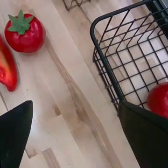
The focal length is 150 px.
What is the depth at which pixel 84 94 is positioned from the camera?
0.973 ft

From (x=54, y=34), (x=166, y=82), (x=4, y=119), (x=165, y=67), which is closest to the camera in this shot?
(x=4, y=119)

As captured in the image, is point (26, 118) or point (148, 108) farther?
point (148, 108)

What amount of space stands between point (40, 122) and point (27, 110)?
0.658 feet

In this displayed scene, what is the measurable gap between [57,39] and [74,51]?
4.2 centimetres

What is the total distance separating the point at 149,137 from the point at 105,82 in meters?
0.22

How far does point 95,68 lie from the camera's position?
12.14 inches

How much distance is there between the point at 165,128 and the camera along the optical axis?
0.07m

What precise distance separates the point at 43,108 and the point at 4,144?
0.22 meters

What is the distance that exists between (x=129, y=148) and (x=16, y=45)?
27.6 centimetres

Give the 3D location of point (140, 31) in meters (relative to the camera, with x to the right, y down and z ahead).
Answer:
(0.119, -0.112, 0.339)

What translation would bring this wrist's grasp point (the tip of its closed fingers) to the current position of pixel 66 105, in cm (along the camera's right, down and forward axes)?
(-3.1, 2.3, 17.8)

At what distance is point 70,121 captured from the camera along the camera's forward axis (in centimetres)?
28.4

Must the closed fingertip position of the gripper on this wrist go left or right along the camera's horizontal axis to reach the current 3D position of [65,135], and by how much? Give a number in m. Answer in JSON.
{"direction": "left", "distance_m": 0.031}

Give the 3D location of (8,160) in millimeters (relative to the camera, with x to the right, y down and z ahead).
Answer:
(-35, 35, 66)

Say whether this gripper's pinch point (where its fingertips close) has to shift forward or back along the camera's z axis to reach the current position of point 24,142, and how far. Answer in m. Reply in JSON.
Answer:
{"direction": "back", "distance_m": 0.023}

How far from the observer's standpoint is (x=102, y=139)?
29.0 centimetres

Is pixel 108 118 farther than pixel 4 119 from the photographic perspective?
Yes

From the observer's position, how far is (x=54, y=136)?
0.902 ft

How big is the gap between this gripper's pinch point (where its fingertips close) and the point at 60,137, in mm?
190

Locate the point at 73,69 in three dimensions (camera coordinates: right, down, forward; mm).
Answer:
(-22, -28, 300)

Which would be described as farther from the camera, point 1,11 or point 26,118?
point 1,11

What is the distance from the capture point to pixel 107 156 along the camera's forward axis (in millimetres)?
286

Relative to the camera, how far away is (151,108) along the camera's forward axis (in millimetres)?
283

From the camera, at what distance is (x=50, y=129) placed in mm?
275

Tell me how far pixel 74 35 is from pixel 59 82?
10.3cm

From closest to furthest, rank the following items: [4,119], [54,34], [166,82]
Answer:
[4,119]
[166,82]
[54,34]
